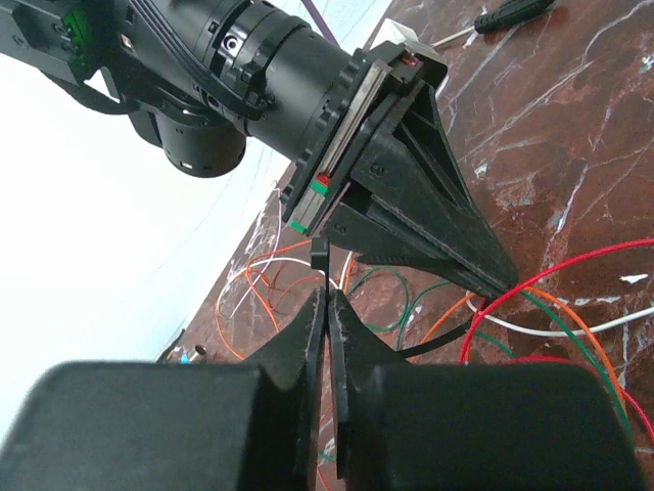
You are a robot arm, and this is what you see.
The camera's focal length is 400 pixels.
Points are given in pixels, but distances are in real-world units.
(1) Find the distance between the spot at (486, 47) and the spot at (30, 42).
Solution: ~33.3 centimetres
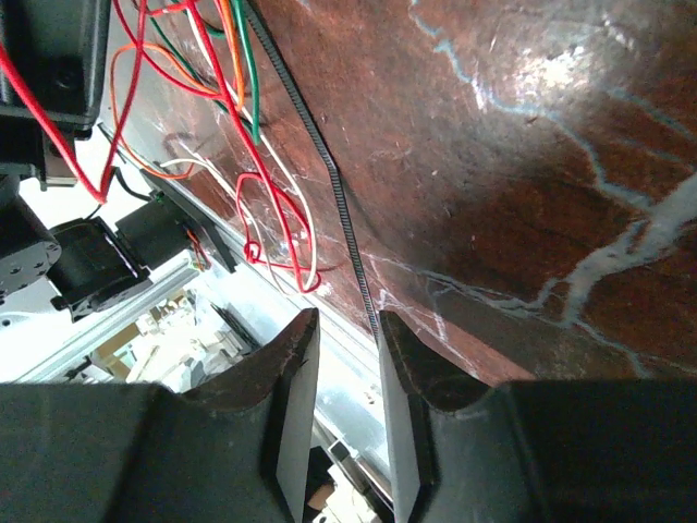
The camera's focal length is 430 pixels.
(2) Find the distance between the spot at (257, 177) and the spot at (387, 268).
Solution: ~8.6 centimetres
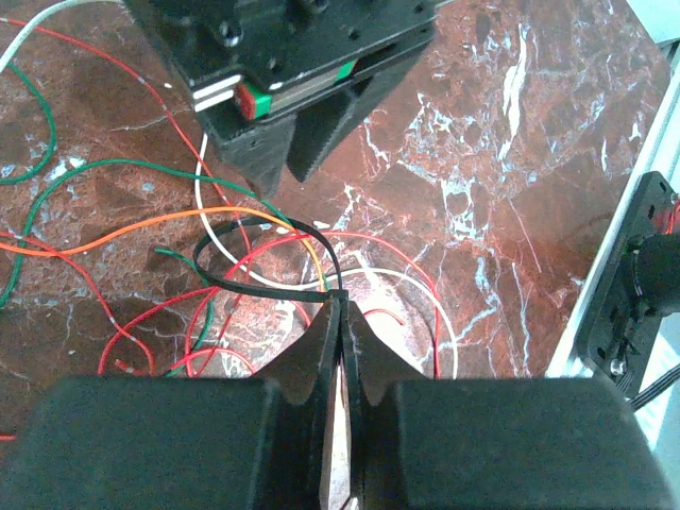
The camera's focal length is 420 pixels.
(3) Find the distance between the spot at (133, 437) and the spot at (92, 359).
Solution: ~17.2 centimetres
